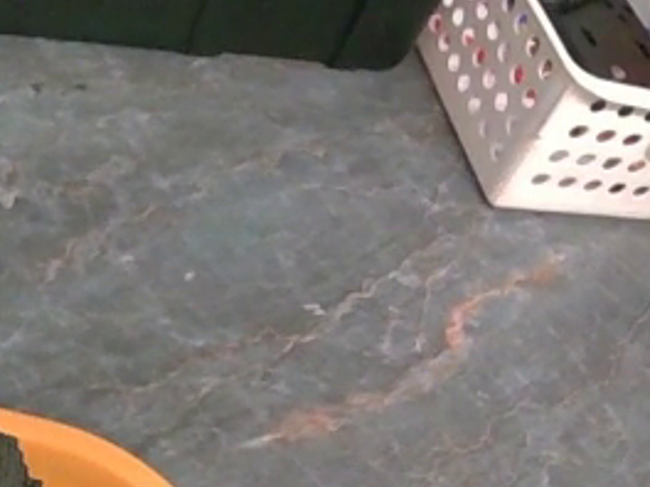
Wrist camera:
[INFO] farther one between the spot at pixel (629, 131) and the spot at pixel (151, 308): The spot at pixel (629, 131)
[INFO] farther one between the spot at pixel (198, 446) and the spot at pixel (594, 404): The spot at pixel (594, 404)
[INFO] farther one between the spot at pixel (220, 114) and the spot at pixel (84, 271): The spot at pixel (220, 114)
